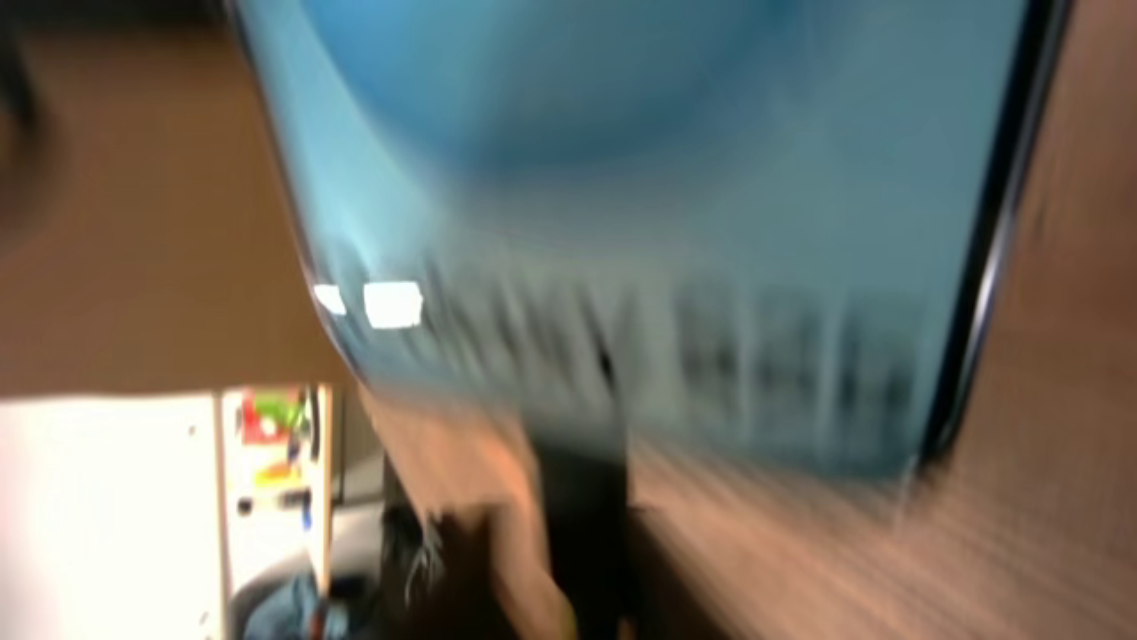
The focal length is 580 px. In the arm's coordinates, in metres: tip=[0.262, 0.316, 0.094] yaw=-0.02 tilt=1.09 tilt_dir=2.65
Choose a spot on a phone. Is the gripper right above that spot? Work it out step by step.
Phone: pixel (658, 203)
Where the gripper would land: (908, 454)
Gap right in the picture ≈ 0.043 m, after correcting for the viewing angle (in raw pixels, the point is left of the landing spot)
Gap up in the picture ≈ 0.045 m
Picture right, in the arm's axes = (cos(yaw), sin(yaw)) = (cos(-0.02), sin(-0.02)) = (1.000, -0.020)
Picture up, in the arm's axes = (-sin(yaw), cos(yaw)) = (0.020, 1.000)
Move = gap right · picture right + gap up · picture up = 0.043 · (1.000, -0.020) + 0.045 · (0.020, 1.000) = (0.044, 0.044) m
New position = tip + move = (0.262, 0.316) + (0.044, 0.044) = (0.306, 0.360) m
Length of the move = √(0.044² + 0.044²) = 0.062 m
Lined up (within 0.02 m)? 0.062 ≥ 0.02, so no
